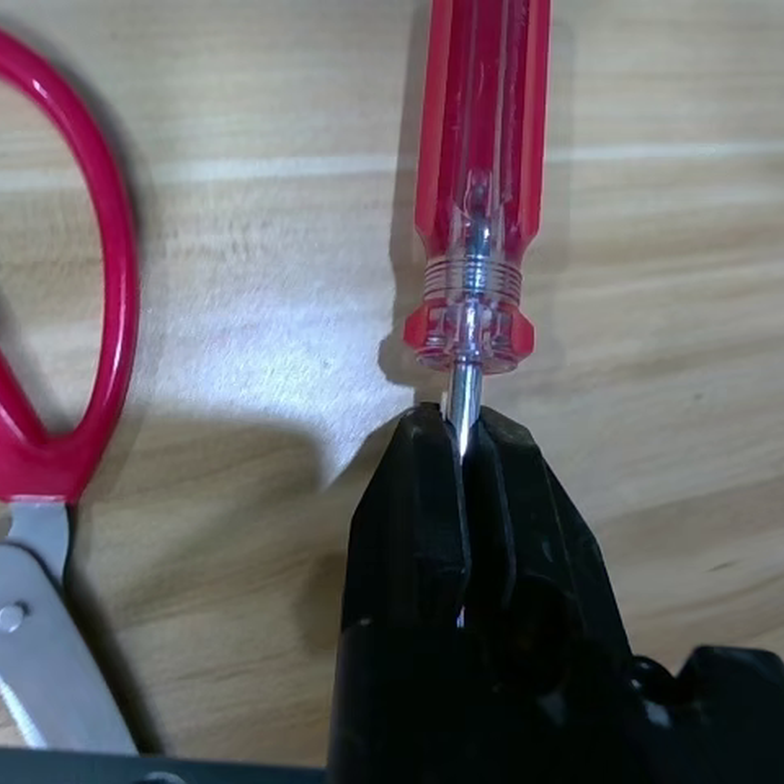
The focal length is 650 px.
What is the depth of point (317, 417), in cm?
12.6
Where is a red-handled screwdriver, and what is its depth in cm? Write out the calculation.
Location: (479, 154)
Edge pixels: (415, 221), (537, 227)
Size in the image = √((537 - 415)² + (227 - 221)²) = 122 px
True size ≈ 2.2 cm
Distance from the camera = focal length × true size / size in the image = 650 × 2.2 / 122 = 11.7 cm
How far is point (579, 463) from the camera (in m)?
0.133
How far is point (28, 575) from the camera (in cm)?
11.1
